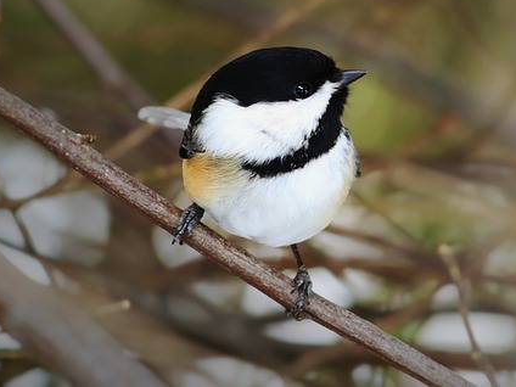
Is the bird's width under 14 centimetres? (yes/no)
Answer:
yes
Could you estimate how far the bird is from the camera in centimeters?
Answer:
43.4 centimetres or so.
